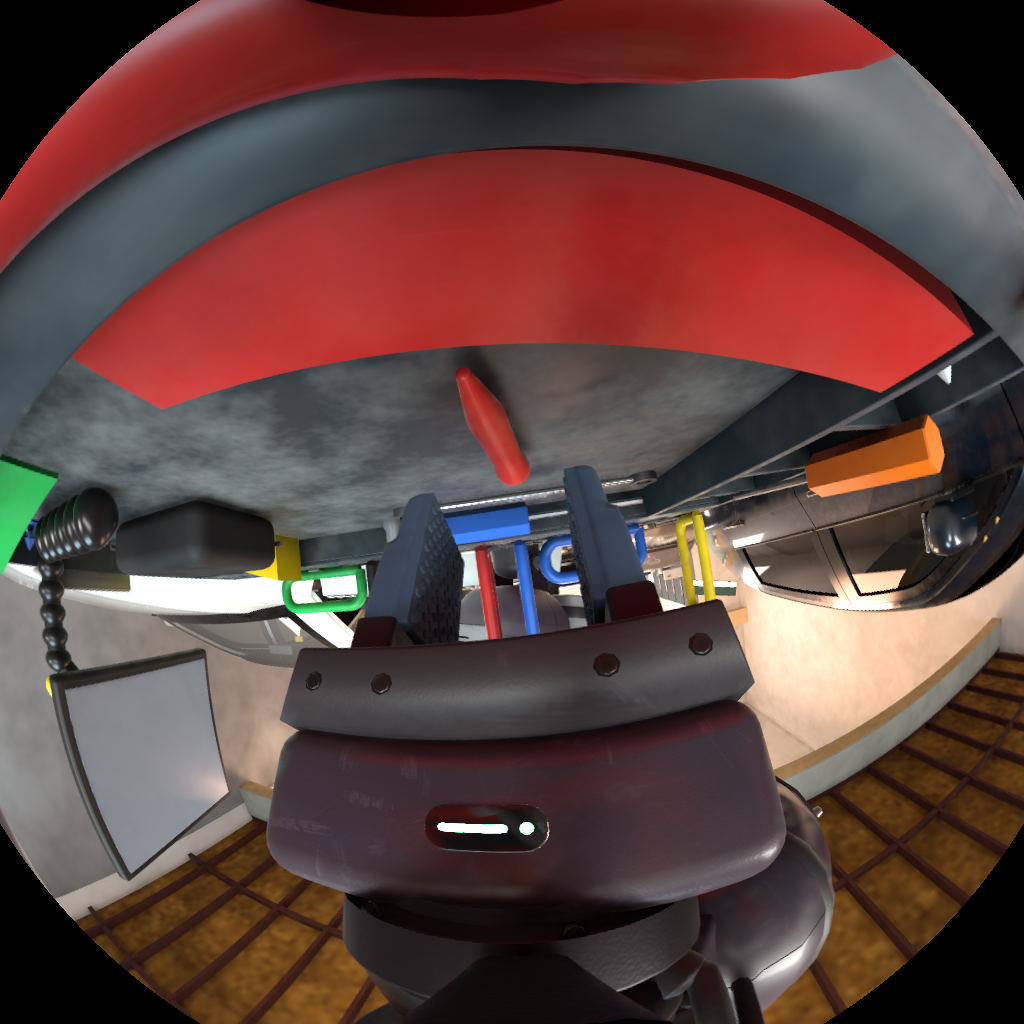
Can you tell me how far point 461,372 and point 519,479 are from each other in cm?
9.5

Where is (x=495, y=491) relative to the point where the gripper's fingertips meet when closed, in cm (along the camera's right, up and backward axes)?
(-1.1, 1.9, -14.2)

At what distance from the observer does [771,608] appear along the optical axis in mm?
7222

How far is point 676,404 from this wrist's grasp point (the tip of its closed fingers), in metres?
0.096

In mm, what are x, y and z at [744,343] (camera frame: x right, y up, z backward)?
(53, 38, -64)

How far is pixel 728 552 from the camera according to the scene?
2192 millimetres

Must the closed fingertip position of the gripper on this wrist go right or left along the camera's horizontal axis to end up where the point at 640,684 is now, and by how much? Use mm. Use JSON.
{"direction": "right", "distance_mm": 23}

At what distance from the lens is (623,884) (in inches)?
1.14

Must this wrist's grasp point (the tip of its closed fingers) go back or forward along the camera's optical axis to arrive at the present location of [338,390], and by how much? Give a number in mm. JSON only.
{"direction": "back", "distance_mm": 31}

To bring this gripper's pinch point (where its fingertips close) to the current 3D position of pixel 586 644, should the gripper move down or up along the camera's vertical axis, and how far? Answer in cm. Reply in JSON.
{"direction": "down", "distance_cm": 2.1}

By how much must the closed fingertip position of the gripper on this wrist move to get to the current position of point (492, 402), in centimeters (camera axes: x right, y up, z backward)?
(-0.5, 3.7, 2.4)

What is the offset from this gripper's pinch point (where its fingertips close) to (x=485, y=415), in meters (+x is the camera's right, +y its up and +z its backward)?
(-0.007, 0.033, 0.022)

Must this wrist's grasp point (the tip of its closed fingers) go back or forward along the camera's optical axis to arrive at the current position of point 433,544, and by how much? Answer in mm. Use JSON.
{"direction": "back", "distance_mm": 21}

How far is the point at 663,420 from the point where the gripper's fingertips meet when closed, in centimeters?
10.0

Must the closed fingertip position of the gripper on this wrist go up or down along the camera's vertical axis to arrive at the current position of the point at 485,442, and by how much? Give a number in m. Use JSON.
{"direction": "up", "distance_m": 0.028}

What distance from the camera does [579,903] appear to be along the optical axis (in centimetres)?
2.8

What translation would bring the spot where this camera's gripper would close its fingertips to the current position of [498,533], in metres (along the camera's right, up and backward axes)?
(-0.011, -0.016, -0.186)

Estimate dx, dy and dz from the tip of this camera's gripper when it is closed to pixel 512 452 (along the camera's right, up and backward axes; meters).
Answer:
(0.001, 0.028, -0.016)
